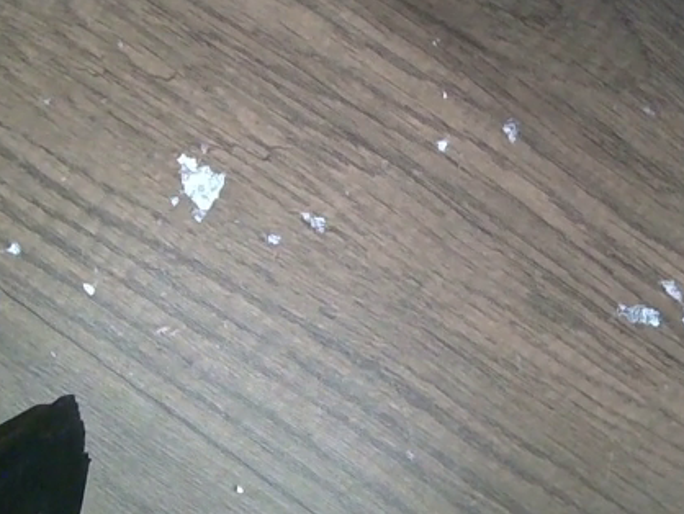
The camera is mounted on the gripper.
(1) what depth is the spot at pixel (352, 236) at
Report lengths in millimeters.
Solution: That's 228 mm.
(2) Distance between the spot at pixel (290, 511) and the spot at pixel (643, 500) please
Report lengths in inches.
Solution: About 5.1 in, straight-line.
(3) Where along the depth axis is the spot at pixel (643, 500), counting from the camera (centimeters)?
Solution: Close to 22.6 cm.
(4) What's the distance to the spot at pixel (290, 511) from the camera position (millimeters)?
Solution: 249 mm or so.
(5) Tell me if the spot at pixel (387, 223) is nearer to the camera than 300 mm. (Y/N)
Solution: Y
